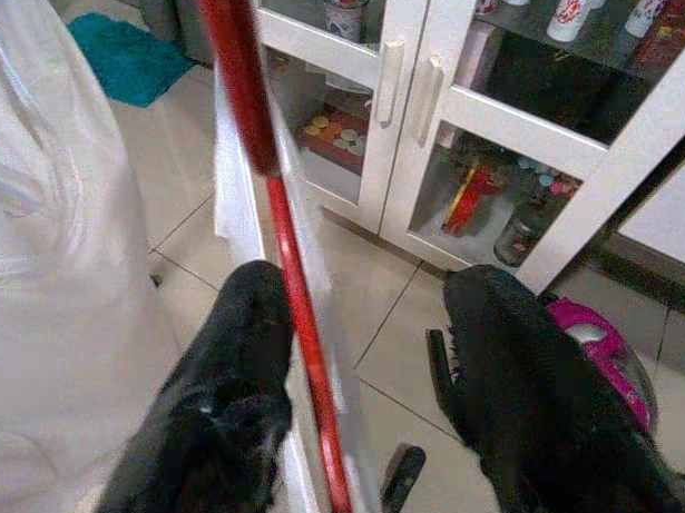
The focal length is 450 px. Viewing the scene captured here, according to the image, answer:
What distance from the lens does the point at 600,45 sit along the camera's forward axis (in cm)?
54.4

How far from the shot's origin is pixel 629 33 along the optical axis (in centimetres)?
53.1

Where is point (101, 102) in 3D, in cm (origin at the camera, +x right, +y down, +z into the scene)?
(-18.6, -11.9, 34.7)

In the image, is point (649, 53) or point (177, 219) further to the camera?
point (177, 219)

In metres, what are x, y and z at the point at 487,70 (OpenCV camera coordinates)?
(0.203, -0.261, 0.630)

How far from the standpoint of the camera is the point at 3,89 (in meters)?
0.277

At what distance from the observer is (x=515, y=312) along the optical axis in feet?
0.255

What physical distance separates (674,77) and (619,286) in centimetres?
64.4

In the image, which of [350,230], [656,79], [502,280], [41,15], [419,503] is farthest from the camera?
[350,230]

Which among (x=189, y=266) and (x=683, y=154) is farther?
(x=189, y=266)

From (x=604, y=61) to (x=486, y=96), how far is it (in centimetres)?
15.3

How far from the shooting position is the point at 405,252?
104.5cm

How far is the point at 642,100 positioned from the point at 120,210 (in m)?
0.589

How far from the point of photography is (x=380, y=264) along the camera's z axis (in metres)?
1.022

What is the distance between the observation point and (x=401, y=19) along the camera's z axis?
0.597 m

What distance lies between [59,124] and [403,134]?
0.576 meters

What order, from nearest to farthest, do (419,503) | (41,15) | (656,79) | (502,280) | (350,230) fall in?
(502,280)
(41,15)
(656,79)
(419,503)
(350,230)

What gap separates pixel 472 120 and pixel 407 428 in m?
0.562

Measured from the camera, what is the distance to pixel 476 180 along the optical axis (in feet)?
2.926

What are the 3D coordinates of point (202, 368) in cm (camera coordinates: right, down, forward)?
(-2.0, 1.6, 6.6)

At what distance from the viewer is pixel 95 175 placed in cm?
33.3

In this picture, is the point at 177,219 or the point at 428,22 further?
the point at 177,219

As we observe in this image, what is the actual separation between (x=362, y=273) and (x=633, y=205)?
20.84 inches
